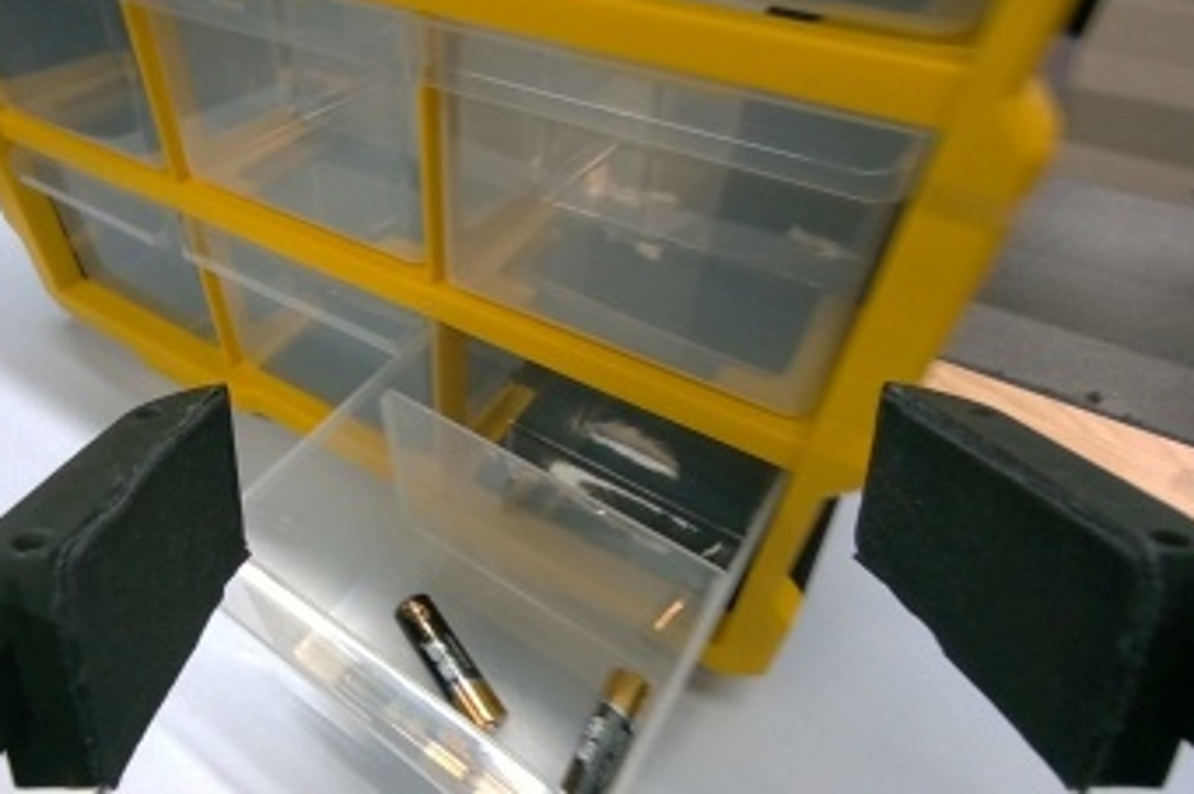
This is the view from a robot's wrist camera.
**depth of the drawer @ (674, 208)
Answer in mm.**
180 mm

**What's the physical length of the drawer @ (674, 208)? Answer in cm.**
11.2 cm

